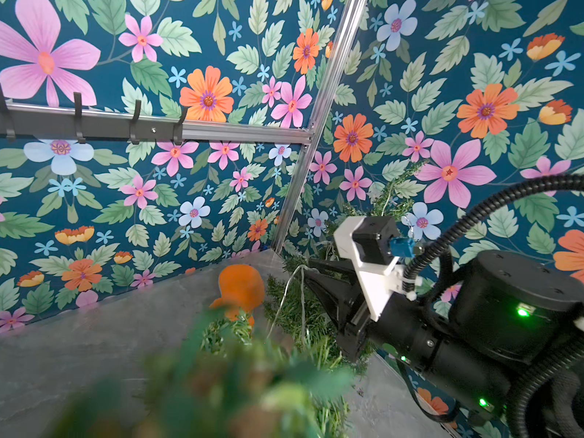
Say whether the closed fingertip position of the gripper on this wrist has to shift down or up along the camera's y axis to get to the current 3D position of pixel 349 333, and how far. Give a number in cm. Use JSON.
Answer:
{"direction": "down", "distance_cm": 6.0}

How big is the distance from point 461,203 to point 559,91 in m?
0.213

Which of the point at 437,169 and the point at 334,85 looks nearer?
the point at 437,169

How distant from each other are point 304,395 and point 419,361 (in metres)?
0.207

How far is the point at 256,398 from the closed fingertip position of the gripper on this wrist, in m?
0.029

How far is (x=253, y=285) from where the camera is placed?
61.9cm

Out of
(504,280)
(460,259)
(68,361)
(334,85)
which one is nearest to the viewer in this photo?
(504,280)

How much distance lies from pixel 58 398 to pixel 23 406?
0.045m

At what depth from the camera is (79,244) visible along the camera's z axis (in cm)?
45.9

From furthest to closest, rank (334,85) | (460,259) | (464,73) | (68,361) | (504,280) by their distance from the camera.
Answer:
(334,85)
(460,259)
(464,73)
(68,361)
(504,280)

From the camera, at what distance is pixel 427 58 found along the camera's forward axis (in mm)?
546

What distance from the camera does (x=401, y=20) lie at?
0.567m

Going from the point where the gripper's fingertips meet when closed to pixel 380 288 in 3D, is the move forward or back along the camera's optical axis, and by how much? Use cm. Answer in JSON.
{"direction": "forward", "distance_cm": 14.4}

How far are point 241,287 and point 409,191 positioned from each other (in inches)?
18.46

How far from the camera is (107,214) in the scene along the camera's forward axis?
1.535ft

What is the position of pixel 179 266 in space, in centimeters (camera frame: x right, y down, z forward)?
(-32.2, 12.7, 67.1)

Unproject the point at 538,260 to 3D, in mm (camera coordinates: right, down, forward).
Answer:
(448, 71, 488)

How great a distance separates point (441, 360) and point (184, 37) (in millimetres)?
541

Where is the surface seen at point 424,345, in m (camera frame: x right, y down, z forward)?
(0.119, 0.108, 0.232)

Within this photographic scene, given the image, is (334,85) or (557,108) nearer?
(557,108)

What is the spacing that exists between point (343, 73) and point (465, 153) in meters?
0.355

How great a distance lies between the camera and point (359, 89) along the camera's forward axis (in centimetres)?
65.3

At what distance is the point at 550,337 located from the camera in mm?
186

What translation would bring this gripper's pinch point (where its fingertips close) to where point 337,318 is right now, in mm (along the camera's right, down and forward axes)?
(56, 51, 178)

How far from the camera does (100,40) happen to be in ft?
1.097

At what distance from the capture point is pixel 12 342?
41.7 cm
